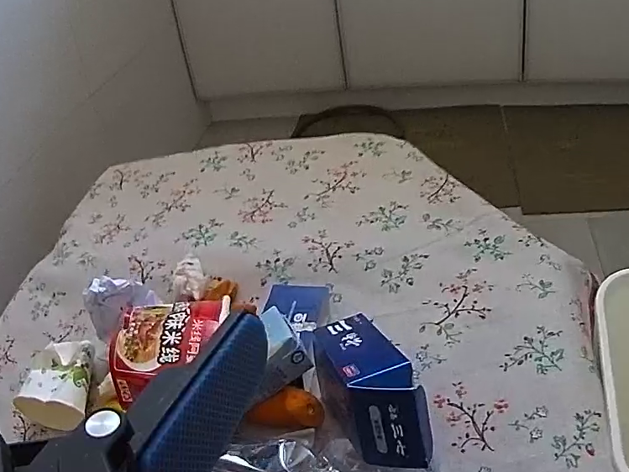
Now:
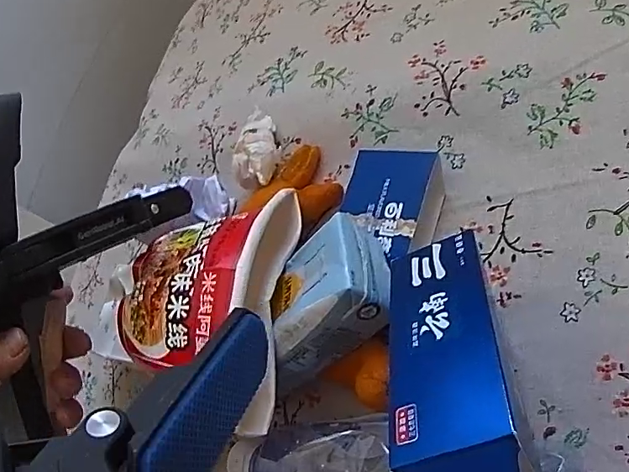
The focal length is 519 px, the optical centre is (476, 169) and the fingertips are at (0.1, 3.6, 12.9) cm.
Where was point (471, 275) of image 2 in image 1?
[370, 328]
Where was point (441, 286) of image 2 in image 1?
[352, 331]
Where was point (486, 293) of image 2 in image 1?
[378, 331]
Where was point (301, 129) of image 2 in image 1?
[222, 271]
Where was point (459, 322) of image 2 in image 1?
[370, 341]
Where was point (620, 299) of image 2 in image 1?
[443, 366]
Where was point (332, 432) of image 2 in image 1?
[265, 443]
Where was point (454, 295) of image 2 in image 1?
[362, 333]
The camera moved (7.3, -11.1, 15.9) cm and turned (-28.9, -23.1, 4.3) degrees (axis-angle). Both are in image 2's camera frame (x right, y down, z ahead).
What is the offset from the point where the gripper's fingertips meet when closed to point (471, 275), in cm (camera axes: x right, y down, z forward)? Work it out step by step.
Same point in image 1: (370, 328)
Lens distortion: small
Corrected for the turn = (370, 328) rotated by (28.9, 23.1, -4.3) degrees = (589, 56)
Shift in y = 56 - 275 = -219 px
Pixels from centre = 56 - 169 = -113 px
Depth = (focal length × move down - pixels from centre × move ahead) / shift = (519 × (-11.1) - (-113) × 15.9) / (-219) = (-5760.9 - (-1796.7)) / (-219) = -3964.2 / (-219) = 18.1 cm
Right of the camera = (x - centre x) × depth / focal length = (471 - 476) × 18.1 / 519 = -0.2 cm
Down from the camera = (y - centre y) × depth / focal length = (275 - 169) × 18.1 / 519 = 3.7 cm
From the fingertips = (right, down, depth) - fingertips = (-0.2, 3.7, 18.1) - (0.1, 3.6, 12.9) = (-0.3, 0.1, 5.2) cm
If I closed now, would that point be between the fingertips? no
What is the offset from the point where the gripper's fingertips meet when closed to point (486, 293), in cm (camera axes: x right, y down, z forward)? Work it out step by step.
Same point in image 1: (378, 331)
Lens distortion: small
Corrected for the turn = (378, 331) rotated by (28.9, 23.1, -4.3) degrees = (597, 58)
Shift in y = 58 - 293 = -235 px
Pixels from centre = 58 - 169 = -111 px
Depth = (focal length × move down - pixels from centre × move ahead) / shift = (519 × (-11.1) - (-111) × 15.9) / (-235) = (-5760.9 - (-1764.9)) / (-235) = -3996 / (-235) = 17.0 cm
Right of the camera = (x - centre x) × depth / focal length = (486 - 476) × 17.0 / 519 = 0.3 cm
Down from the camera = (y - centre y) × depth / focal length = (293 - 169) × 17.0 / 519 = 4.1 cm
From the fingertips = (right, down, depth) - fingertips = (0.3, 4.1, 17.0) - (0.1, 3.6, 12.9) = (0.2, 0.5, 4.1) cm
If I closed now, would that point be between the fingertips? no
